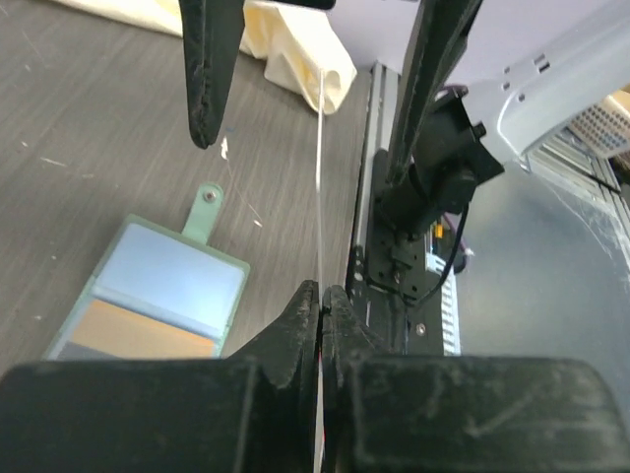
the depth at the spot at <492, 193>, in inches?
Roughly 24.5 inches.

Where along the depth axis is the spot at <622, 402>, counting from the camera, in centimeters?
That's 49.4 centimeters.

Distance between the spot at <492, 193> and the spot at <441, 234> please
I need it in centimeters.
approx 17.4 centimeters

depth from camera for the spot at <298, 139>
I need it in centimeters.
Depth: 48.8 centimeters.

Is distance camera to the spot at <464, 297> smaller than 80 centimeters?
yes

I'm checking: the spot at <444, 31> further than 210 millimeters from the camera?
no

